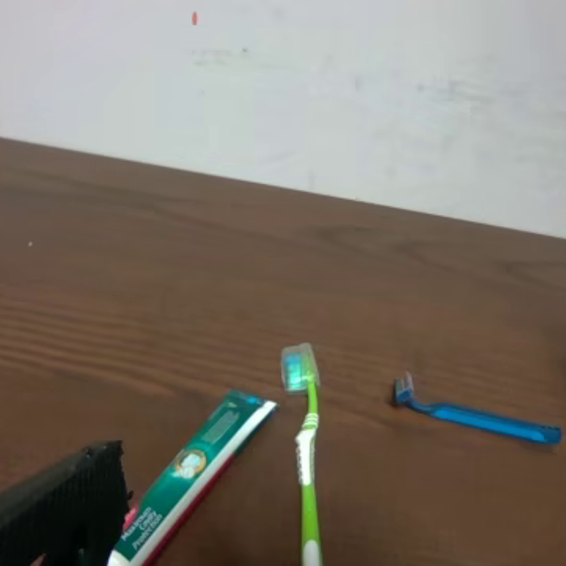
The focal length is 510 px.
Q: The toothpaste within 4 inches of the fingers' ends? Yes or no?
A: No
